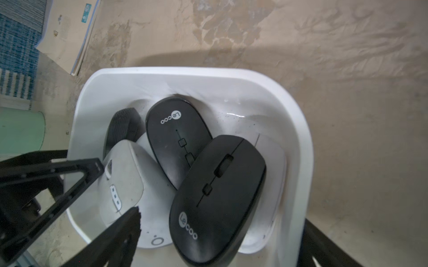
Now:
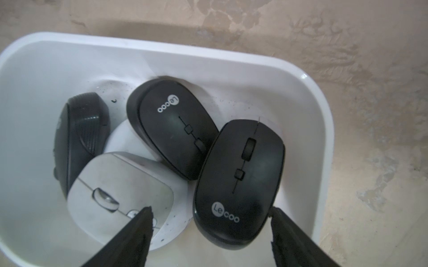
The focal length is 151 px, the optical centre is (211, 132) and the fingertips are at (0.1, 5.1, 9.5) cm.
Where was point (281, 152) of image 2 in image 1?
[260, 173]
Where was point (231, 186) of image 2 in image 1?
[196, 200]
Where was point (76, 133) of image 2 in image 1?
[112, 135]
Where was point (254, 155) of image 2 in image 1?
[227, 172]
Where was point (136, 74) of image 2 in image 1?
[158, 93]
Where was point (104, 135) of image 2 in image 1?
[132, 139]
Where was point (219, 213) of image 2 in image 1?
[183, 224]
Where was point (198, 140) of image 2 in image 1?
[190, 154]
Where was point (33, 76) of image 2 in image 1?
[99, 98]
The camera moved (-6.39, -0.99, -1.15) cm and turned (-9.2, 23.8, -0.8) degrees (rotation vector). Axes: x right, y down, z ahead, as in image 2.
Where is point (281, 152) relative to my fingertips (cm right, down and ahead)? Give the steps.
In image 1: (260, 173)
Lens distortion: small
Corrected for the turn = (260, 173) rotated by (9.2, -23.8, 0.8) degrees = (195, 147)
Parallax in x = 195 - 281 = -86 px
Pixels from centre = 195 - 211 = -16 px
Depth = (focal length * move right - pixels from centre * move ahead) / parallax = (151 * (-6.39) - (-16) * (-1.15)) / (-86) = (-964.89 - 18.4) / (-86) = -983.29 / (-86) = 11.4 cm
Right of the camera = (x - centre x) * depth / focal length = (281 - 211) * 11.4 / 151 = 5.3 cm
Down from the camera = (y - centre y) * depth / focal length = (152 - 132) * 11.4 / 151 = 1.5 cm
From the fingertips = (right, down, depth) - fingertips = (5.3, 1.5, 11.4) - (0.1, 5.1, 9.5) = (5.2, -3.6, 1.9) cm
Between the fingers? no
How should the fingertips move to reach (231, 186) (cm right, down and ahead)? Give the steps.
In image 1: (196, 200)
Lens distortion: small
Corrected for the turn = (196, 200) rotated by (9.2, -23.8, 0.8) degrees = (128, 179)
Parallax in x = 128 - 231 = -103 px
Pixels from centre = 128 - 211 = -83 px
Depth = (focal length * move right - pixels from centre * move ahead) / parallax = (151 * (-6.39) - (-83) * (-1.15)) / (-103) = (-964.89 - 95.45) / (-103) = -1060.34 / (-103) = 10.3 cm
Right of the camera: about 1.3 cm
Down from the camera: about 3.5 cm
From the fingertips = (right, down, depth) - fingertips = (1.3, 3.5, 10.3) - (0.1, 5.1, 9.5) = (1.2, -1.6, 0.8) cm
Between the fingers? maybe
